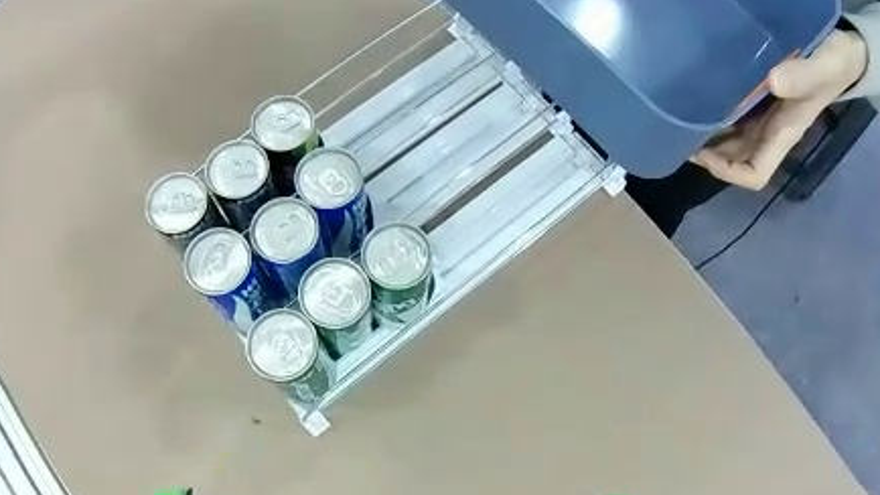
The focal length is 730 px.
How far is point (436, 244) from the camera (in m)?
0.667
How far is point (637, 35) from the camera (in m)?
0.478
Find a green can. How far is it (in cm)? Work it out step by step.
Position in the image: (396, 250)
Edge pixels: (372, 279), (433, 264)
Span in the image = √((433 - 372)² + (279 - 264)²) = 63 px
Real span ≈ 4.5 cm
Depth = focal length · real span / span in the image = 730 · 4.5 / 63 = 52.1 cm
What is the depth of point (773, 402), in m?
0.622
